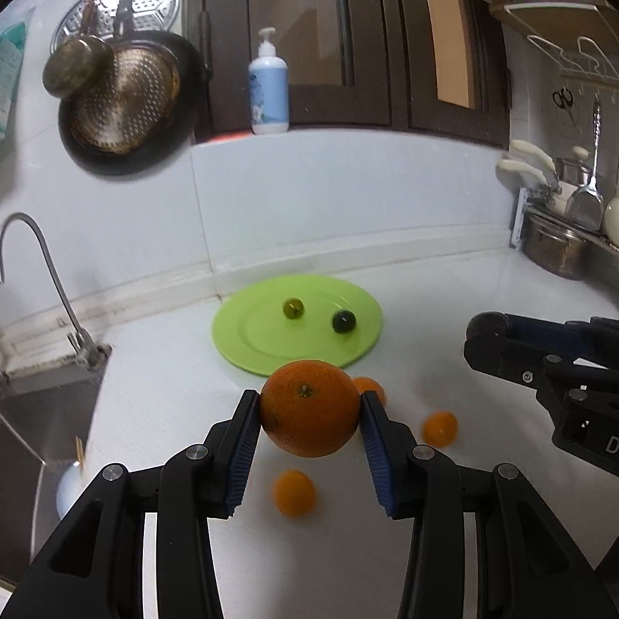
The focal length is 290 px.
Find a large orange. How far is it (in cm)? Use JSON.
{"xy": [310, 408], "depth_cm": 9.4}
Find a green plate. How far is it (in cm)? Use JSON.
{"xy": [261, 355], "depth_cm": 32.7}
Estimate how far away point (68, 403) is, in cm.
29.0
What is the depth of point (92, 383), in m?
0.320
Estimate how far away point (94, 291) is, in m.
0.393
